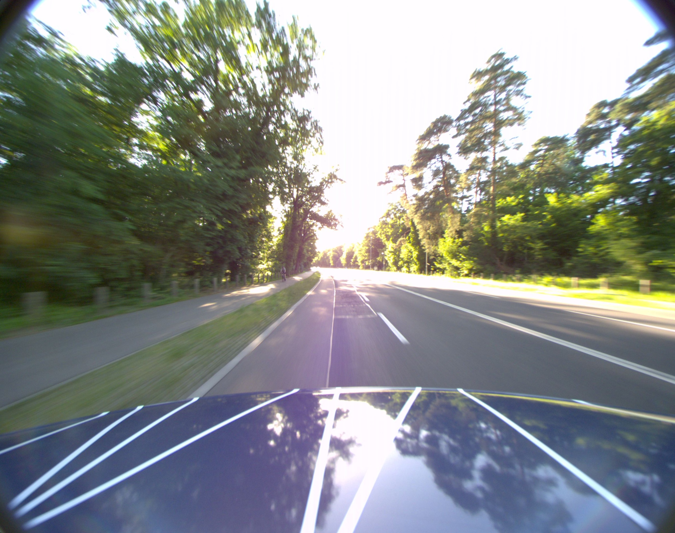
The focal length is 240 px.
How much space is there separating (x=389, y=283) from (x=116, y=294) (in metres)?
18.0

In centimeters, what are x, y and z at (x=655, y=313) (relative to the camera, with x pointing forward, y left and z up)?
(743, -992, -139)

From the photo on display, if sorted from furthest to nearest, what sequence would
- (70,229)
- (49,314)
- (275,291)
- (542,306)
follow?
(275,291)
(542,306)
(70,229)
(49,314)

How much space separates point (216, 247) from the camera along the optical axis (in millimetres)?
14495

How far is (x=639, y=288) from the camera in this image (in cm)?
1242

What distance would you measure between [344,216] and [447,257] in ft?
52.6

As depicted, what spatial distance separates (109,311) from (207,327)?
4.15 meters

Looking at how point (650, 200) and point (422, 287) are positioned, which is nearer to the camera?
point (422, 287)

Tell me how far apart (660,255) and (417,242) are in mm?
27032

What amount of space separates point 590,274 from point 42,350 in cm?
3106

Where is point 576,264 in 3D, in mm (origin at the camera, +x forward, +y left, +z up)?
(21715, -21750, 402)

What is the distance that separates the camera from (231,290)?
627 inches

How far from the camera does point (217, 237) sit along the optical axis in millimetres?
14702

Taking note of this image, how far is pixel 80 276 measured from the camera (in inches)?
287

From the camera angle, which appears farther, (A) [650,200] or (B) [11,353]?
(A) [650,200]

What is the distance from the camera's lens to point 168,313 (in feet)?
28.0

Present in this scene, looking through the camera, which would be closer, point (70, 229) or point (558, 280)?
point (70, 229)

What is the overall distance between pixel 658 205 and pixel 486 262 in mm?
16716

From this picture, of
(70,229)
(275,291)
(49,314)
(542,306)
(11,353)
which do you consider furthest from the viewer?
(275,291)

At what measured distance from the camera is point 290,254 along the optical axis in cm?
3597

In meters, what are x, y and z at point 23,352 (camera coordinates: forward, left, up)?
(4.62, 6.15, -1.62)

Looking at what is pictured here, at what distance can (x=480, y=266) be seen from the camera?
2458 centimetres

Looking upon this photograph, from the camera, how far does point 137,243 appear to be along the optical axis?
10.3 m
